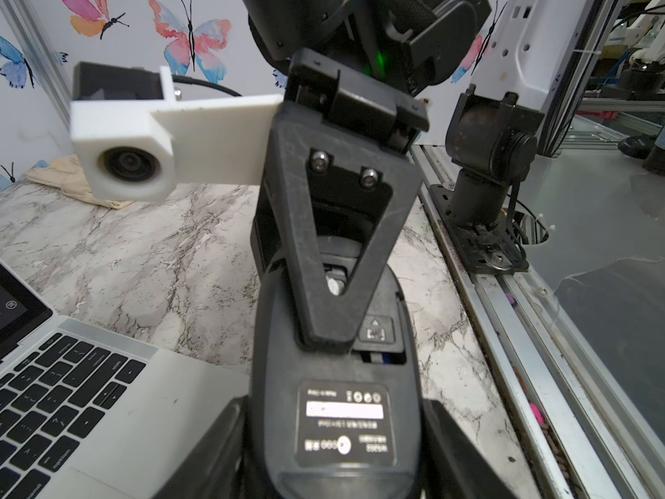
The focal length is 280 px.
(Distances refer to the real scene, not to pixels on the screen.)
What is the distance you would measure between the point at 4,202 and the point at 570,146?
3.595 feet

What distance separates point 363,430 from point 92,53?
0.775 meters

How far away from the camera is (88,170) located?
98 millimetres

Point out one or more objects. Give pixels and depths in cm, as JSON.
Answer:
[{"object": "rail", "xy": [503, 346], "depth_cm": 26.2}, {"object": "laptop", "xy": [171, 402], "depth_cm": 20.5}, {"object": "upturned mouse", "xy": [343, 410], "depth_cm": 6.8}]

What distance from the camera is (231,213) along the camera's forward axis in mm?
417

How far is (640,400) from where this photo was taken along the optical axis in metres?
0.219

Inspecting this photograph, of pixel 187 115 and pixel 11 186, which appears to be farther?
pixel 11 186

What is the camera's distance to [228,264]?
332 millimetres

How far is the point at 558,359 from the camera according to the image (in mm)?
246

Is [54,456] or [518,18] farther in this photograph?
[518,18]

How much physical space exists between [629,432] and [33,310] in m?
0.492

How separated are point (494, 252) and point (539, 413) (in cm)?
16.9

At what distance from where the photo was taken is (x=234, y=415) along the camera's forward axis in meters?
0.071

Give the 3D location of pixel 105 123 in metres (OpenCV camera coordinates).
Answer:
(-0.075, -0.039, 0.093)

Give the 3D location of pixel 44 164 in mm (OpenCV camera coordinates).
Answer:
(-567, -156, 550)

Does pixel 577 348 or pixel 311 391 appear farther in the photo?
pixel 577 348

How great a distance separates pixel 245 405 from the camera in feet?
0.244

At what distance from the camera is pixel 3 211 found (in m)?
0.413
